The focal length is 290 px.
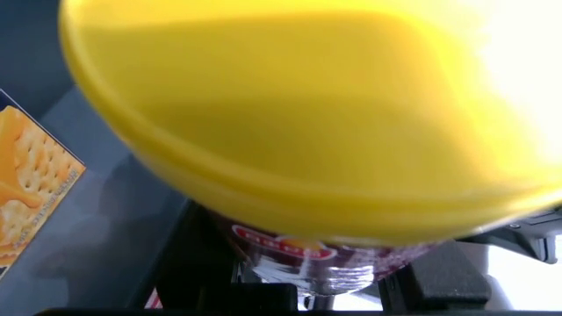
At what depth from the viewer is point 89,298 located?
0.520 ft

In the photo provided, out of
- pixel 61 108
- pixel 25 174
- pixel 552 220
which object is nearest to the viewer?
pixel 25 174

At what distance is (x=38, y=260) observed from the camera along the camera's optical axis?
0.164 m

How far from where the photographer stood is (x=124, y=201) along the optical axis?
0.613 feet

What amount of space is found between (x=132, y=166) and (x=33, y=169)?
0.182 feet

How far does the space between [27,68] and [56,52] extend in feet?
0.077

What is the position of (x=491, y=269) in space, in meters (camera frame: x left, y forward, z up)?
(-0.238, 0.321, -0.122)

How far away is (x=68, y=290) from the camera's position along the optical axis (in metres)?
0.159

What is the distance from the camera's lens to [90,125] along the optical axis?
205 mm

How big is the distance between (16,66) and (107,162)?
0.342ft

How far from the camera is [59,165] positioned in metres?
0.166

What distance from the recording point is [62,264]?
164mm

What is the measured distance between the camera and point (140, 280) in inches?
6.55

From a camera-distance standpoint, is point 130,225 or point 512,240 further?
point 512,240

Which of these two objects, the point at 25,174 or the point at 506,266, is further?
the point at 506,266

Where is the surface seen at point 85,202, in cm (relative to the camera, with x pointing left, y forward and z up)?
(12.5, 18.3, -2.6)

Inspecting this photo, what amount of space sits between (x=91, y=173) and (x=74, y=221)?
33 millimetres

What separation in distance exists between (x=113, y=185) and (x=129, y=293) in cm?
7.0

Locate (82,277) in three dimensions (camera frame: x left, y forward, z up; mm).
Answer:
(114, 163, -67)

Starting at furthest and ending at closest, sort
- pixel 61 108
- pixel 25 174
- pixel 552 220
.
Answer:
pixel 552 220, pixel 61 108, pixel 25 174

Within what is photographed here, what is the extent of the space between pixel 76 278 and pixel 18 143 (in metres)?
0.081

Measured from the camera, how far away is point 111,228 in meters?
0.178

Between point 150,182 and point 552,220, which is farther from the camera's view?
point 552,220
